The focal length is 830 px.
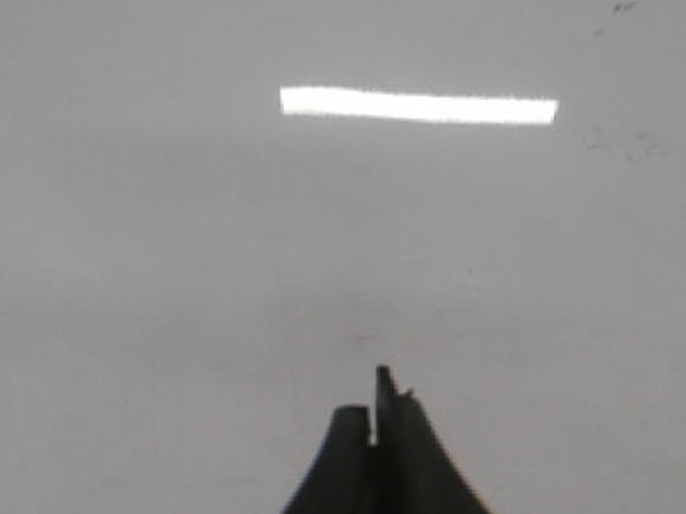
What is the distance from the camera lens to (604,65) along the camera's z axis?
1.115 feet

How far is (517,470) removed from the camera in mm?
368

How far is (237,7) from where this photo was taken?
33.8 cm

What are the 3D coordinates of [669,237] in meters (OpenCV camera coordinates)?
(0.139, -0.008, 0.351)

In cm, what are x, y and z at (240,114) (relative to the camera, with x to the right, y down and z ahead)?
(-4.2, -5.9, 34.5)

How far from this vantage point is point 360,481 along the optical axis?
0.298 feet

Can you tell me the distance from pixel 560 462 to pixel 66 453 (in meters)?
0.216

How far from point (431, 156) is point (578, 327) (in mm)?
98

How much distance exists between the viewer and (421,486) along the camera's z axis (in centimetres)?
8.9

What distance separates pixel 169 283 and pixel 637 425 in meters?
0.212

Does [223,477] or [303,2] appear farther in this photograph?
[223,477]

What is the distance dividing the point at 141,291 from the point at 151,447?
0.069 meters

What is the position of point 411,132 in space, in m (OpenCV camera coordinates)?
(0.029, -0.052, 0.346)

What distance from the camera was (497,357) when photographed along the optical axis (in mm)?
360

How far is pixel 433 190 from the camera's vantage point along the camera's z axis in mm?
349

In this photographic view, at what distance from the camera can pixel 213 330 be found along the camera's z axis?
1.182 ft

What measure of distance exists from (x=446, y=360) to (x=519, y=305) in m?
0.040

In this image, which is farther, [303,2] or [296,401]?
[296,401]

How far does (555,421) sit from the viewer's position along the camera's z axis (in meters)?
0.364

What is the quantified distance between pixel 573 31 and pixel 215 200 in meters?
0.164
